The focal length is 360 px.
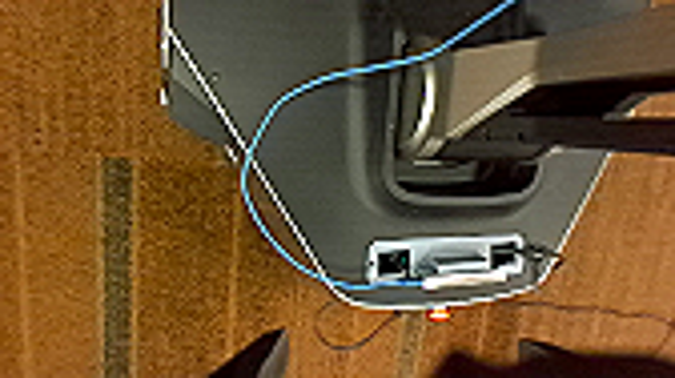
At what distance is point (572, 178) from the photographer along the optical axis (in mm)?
514

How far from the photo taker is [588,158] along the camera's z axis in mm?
523

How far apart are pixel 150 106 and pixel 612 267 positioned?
4.048 feet

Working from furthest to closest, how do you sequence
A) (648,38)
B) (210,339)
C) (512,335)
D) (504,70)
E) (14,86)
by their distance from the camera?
1. (512,335)
2. (210,339)
3. (14,86)
4. (504,70)
5. (648,38)

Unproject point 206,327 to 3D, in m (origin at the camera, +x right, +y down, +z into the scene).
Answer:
(-0.265, 0.282, 0.740)

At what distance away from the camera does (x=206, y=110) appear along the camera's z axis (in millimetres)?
396

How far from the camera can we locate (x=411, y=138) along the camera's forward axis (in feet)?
1.18

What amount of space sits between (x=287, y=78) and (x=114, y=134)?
1.343 ft

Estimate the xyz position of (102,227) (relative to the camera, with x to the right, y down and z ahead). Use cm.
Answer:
(-42.1, 6.8, 65.3)

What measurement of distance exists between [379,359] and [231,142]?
2.286 feet

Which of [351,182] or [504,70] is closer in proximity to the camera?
[504,70]

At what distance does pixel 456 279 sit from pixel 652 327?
44.68 inches

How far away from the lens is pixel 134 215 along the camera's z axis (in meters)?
0.66

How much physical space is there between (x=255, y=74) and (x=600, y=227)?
1038mm

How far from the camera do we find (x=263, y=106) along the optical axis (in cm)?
38.6

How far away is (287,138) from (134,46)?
0.41 m

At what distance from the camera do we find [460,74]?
0.31 m

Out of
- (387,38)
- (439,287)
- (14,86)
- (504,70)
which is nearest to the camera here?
(504,70)

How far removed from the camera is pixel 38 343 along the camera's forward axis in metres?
0.67

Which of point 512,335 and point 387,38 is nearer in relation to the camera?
point 387,38

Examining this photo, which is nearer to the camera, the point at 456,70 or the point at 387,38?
the point at 456,70

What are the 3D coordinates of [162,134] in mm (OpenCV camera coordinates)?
(-310, -97, 648)

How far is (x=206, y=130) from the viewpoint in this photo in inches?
16.41
